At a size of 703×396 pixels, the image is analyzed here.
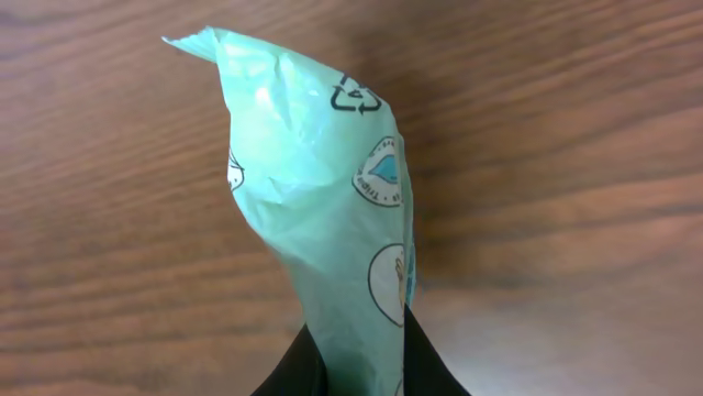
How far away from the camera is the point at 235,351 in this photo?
161 millimetres

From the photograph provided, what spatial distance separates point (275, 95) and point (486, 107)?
0.381 ft

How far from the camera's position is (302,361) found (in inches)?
2.64

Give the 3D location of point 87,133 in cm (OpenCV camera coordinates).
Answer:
(-14.6, -3.5, 19.2)

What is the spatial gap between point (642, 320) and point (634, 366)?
0.017 meters

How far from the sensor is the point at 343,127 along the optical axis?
61mm

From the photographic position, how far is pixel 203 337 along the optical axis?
16.5 cm

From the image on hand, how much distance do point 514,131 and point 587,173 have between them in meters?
0.032

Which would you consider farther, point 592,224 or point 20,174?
point 20,174

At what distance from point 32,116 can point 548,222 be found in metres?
0.274

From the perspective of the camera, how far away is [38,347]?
18.2 centimetres

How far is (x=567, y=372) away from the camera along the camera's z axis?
134 mm

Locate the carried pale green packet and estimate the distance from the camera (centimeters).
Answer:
[319,209], 6.1 centimeters

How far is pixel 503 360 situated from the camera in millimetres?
139

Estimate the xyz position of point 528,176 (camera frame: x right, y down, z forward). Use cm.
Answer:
(7.1, -0.9, 14.5)

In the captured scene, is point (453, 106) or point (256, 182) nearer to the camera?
point (256, 182)

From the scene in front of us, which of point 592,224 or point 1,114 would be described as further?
point 1,114

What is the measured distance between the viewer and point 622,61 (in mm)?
144
